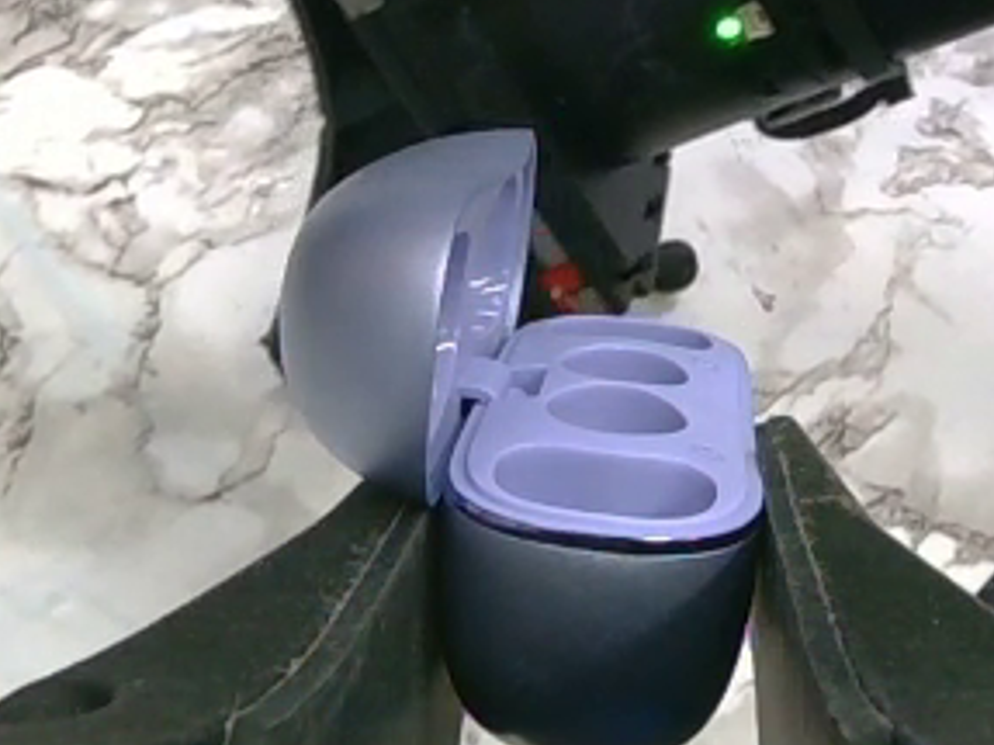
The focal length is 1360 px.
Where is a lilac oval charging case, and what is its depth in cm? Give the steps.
Position in the image: (580, 462)
Edges: (396, 155), (708, 719)
Size in the image = √((708 − 396)² + (719 − 155)²) = 645 px
Physical size ≈ 5.5 cm
Depth = focal length × physical size ÷ size in the image = 1360 × 5.5 ÷ 645 = 11.6 cm
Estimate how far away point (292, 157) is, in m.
0.38
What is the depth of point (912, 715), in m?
0.07
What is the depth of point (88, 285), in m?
0.34
